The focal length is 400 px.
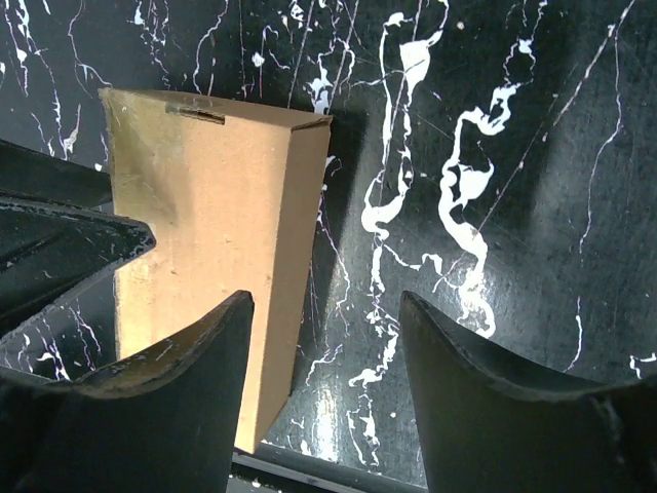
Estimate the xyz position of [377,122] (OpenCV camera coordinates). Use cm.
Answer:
(2.2, -6.3, 19.6)

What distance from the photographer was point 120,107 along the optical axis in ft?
0.591

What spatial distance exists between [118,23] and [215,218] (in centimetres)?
13.8

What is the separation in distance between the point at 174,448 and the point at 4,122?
1.021 feet

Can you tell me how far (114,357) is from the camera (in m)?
0.322

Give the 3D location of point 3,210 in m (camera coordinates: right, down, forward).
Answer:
(-0.110, -0.014, 0.133)

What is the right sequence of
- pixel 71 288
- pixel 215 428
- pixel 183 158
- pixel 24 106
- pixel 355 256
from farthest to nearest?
1. pixel 24 106
2. pixel 355 256
3. pixel 183 158
4. pixel 71 288
5. pixel 215 428

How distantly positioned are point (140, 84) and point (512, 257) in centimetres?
22.7

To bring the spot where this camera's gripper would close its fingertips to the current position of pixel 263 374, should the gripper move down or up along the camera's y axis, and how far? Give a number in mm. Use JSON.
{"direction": "down", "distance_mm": 44}

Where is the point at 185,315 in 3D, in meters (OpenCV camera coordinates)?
(-0.077, 0.034, 0.211)

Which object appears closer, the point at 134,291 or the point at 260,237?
the point at 260,237

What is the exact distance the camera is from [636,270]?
0.180 m

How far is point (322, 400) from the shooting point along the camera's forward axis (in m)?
0.264

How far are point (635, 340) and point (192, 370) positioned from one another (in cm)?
20.4

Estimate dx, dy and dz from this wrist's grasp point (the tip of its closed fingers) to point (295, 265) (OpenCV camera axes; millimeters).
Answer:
(-18, -12, 60)

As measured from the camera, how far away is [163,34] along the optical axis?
0.217 m

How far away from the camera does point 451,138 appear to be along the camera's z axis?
0.187 m

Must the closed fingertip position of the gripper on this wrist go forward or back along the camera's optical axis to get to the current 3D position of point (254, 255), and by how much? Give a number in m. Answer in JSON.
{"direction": "forward", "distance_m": 0.034}

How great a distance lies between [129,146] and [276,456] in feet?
0.785

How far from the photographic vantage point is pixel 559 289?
19.3 cm

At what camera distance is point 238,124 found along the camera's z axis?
165 mm

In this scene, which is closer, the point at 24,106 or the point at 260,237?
the point at 260,237

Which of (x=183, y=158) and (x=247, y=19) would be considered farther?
(x=247, y=19)

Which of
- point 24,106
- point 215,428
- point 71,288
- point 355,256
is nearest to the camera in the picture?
point 215,428

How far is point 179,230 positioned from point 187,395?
5.00 inches

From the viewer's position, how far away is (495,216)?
19.2 cm

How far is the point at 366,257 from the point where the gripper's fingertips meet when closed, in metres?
0.076
